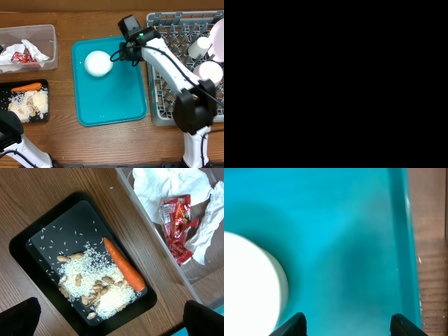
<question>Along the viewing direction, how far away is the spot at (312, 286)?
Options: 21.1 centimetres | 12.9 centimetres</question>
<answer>21.1 centimetres</answer>
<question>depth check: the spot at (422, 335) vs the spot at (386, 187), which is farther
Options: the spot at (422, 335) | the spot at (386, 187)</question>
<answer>the spot at (386, 187)</answer>
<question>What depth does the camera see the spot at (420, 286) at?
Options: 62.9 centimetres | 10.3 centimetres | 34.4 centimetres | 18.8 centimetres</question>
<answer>18.8 centimetres</answer>
